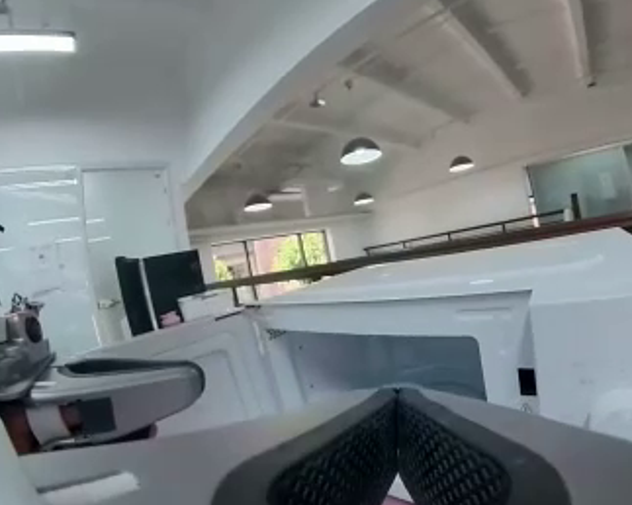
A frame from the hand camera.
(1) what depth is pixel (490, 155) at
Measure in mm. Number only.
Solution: 4392
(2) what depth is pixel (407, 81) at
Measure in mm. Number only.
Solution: 3835
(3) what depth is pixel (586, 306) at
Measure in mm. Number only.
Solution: 102
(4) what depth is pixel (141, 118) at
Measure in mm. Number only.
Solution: 3055
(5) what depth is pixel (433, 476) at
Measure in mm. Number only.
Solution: 80
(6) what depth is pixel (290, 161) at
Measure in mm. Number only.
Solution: 5157
